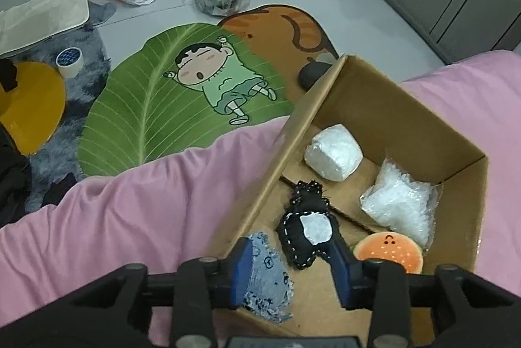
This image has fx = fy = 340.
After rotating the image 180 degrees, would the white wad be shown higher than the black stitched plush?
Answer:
no
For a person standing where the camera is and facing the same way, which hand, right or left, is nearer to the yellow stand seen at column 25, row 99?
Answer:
left
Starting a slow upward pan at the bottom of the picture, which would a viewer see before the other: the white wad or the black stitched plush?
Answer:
the black stitched plush
